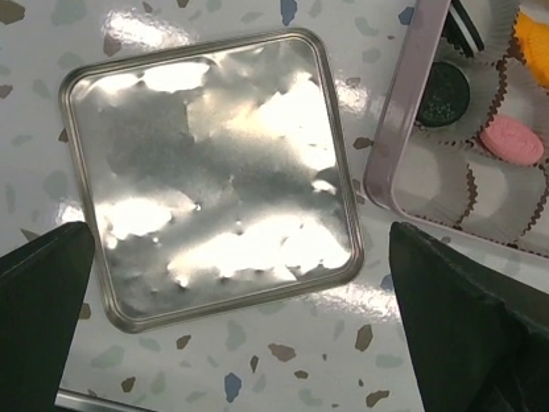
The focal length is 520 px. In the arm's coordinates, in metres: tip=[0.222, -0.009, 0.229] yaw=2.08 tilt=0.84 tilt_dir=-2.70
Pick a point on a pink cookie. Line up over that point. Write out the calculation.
Pink cookie: pixel (512, 139)
Where the gripper would land: (225, 178)
Error right in the picture ≈ 0.197 m
Error up in the picture ≈ 0.030 m
Picture right, in the arm's axes = (cos(yaw), sin(yaw)) = (cos(2.08), sin(2.08)) = (-0.487, 0.873)
Picture up, in the arm's axes = (-sin(yaw), cos(yaw)) = (-0.873, -0.487)
Move = error right × picture right + error up × picture up = 0.197 × (-0.487, 0.873) + 0.030 × (-0.873, -0.487) = (-0.122, 0.157) m
New position = tip + move = (0.222, -0.009) + (-0.122, 0.157) = (0.100, 0.148) m
Length of the move = √((-0.122)² + 0.157²) = 0.199 m
Lined up already (within 0.02 m)? 0.199 ≥ 0.02, so no
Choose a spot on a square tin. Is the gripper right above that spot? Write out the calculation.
Square tin: pixel (397, 130)
Where the gripper would land: (225, 178)
Error right in the picture ≈ 0.113 m
Error up in the picture ≈ 0.034 m
Picture right, in the arm's axes = (cos(yaw), sin(yaw)) = (cos(2.08), sin(2.08)) = (-0.487, 0.873)
Picture up, in the arm's axes = (-sin(yaw), cos(yaw)) = (-0.873, -0.487)
Move = error right × picture right + error up × picture up = 0.113 × (-0.487, 0.873) + 0.034 × (-0.873, -0.487) = (-0.085, 0.082) m
New position = tip + move = (0.222, -0.009) + (-0.085, 0.082) = (0.137, 0.073) m
Length of the move = √((-0.085)² + 0.082²) = 0.118 m
Lined up (within 0.02 m)? 0.118 ≥ 0.02, so no
